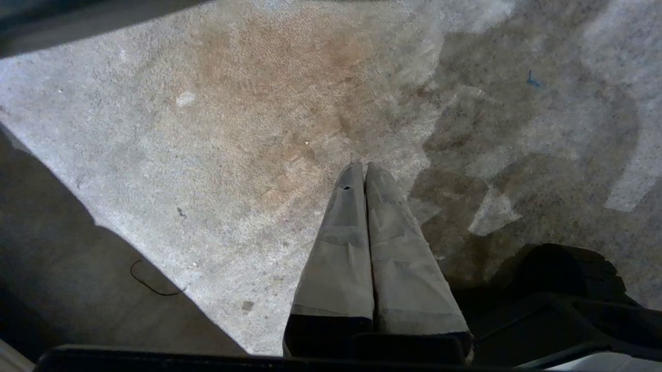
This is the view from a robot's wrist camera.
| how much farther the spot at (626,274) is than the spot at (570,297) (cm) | 20 |
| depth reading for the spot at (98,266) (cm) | 54 |
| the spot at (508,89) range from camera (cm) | 44 |
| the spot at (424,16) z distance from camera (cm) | 42 |
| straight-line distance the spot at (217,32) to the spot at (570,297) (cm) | 50 |
